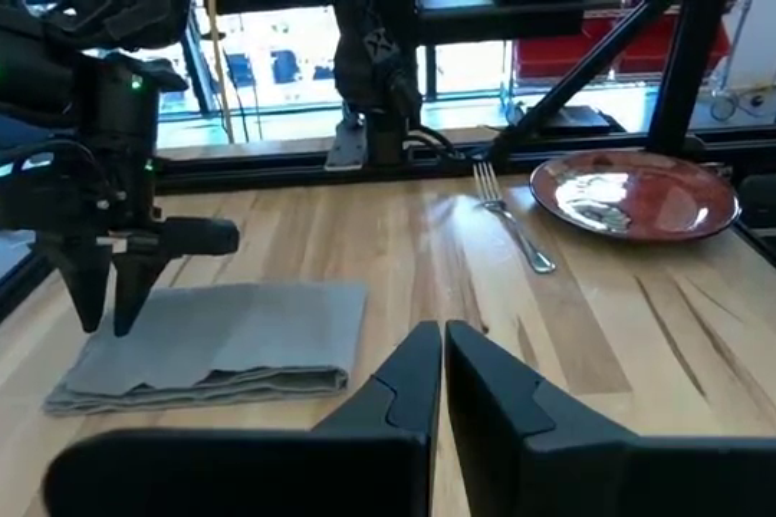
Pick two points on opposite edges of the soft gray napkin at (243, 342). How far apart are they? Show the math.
True span: about 23.7 cm
Edges: (81, 355), (358, 334)
Apparent span = sqrt((358 - 81)^2 + (355 - 334)^2) = 278 px
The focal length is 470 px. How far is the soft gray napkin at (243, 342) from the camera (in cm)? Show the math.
Depth = focal length * true span / apparent span = 470 * 23.7 / 278 = 40.1 cm
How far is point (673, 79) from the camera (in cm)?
57.2
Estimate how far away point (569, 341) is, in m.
0.386
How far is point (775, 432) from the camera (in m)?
0.309
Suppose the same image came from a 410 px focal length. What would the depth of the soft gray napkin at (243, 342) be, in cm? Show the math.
Depth = focal length * true span / apparent span = 410 * 23.7 / 278 = 35.0 cm
